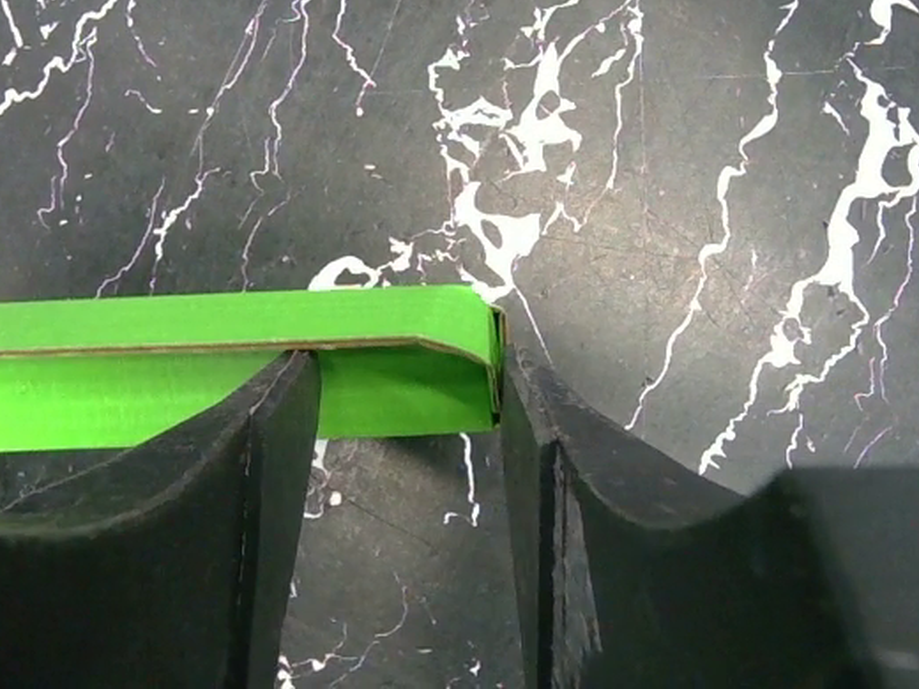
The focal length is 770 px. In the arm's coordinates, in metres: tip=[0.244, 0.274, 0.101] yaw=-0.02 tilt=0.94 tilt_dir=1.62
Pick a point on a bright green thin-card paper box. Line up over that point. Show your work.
Bright green thin-card paper box: at (45, 375)
Spot straight below the gripper: (410, 361)
Offset right in the image ≈ -0.075 m
Offset up in the image ≈ -0.003 m
Image right, in the arm's axes = (cos(yaw), sin(yaw)) = (cos(-0.02), sin(-0.02)) = (1.000, -0.020)
Image up, in the arm's axes = (-sin(yaw), cos(yaw)) = (0.020, 1.000)
Move = offset right × image right + offset up × image up = -0.075 × (1.000, -0.020) + (-0.003) × (0.020, 1.000) = (-0.075, -0.002) m
New position = tip + move = (0.244, 0.274) + (-0.075, -0.002) = (0.169, 0.272) m
Distance to move = √((-0.075)² + (-0.002)²) = 0.075 m
Lined up before the move (within 0.02 m)? 0.075 ≥ 0.02, so no
